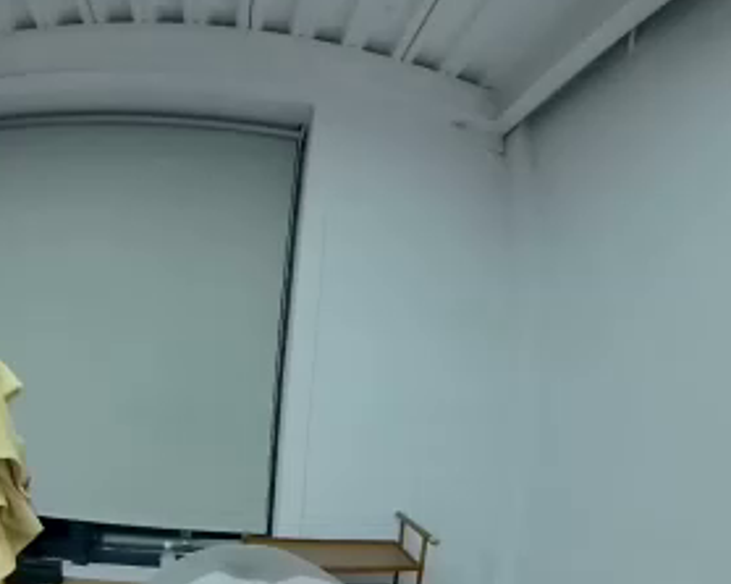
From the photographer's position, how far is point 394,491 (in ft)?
5.103

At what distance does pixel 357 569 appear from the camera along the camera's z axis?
1.143 m

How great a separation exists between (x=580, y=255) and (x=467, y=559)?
1459 mm

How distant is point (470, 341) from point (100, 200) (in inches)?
73.21

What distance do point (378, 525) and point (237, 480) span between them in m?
0.665

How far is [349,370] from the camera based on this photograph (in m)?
1.640

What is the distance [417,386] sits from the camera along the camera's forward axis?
1.700 metres

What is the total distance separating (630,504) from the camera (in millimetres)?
1086

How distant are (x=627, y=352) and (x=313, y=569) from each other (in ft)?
4.234

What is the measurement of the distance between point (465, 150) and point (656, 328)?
1280 mm

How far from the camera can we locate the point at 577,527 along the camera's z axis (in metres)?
1.247

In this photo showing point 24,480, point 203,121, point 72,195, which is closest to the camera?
point 24,480

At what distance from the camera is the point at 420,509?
1.563 metres

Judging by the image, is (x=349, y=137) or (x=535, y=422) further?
(x=349, y=137)

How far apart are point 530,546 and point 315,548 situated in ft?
3.131

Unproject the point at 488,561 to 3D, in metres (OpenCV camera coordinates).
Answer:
(0.634, 1.244, 1.563)

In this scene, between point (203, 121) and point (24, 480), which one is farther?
point (203, 121)

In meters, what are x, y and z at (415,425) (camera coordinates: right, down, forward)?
(0.227, 0.570, 1.652)

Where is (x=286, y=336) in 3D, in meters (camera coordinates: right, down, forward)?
(-0.340, 0.185, 1.697)

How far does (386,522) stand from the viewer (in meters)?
1.512

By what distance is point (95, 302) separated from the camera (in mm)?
1576

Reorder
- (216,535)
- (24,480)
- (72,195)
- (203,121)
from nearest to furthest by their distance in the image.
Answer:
(24,480), (216,535), (72,195), (203,121)

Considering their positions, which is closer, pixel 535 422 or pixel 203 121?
pixel 535 422
